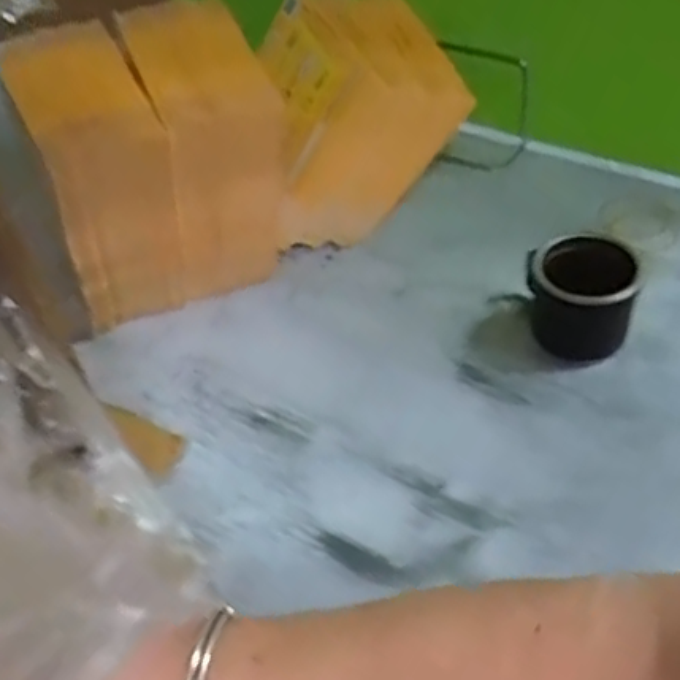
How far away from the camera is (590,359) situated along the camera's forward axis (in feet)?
1.854

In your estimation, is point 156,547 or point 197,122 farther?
point 197,122

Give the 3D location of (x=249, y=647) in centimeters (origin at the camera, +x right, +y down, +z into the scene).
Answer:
(-3.0, 10.4, 30.4)

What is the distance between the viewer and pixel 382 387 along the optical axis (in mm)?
557

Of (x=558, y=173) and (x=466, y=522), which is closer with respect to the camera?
(x=466, y=522)

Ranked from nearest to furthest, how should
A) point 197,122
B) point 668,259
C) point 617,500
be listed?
point 617,500
point 197,122
point 668,259

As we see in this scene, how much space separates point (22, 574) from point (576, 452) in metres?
0.317

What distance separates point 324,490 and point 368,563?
55 mm

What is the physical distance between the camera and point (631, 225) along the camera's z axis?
65.6 cm

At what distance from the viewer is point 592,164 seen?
0.701 metres

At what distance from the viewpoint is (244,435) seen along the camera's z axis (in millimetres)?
549

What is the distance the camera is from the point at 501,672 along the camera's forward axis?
0.925 ft

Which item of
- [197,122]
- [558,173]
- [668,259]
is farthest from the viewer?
[558,173]

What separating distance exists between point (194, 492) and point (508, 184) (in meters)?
0.342

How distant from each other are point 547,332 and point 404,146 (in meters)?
0.171

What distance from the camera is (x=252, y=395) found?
1.879 feet

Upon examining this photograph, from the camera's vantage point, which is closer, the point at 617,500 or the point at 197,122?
the point at 617,500

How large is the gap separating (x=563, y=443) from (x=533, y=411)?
3.0 centimetres

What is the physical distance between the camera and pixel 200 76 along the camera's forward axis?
1.902ft

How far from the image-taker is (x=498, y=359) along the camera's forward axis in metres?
0.569

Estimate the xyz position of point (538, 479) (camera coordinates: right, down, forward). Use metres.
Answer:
(0.111, 0.078, 0.500)

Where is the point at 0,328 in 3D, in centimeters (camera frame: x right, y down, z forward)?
(-14.8, -0.5, 40.5)

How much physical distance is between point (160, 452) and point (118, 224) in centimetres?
15.0
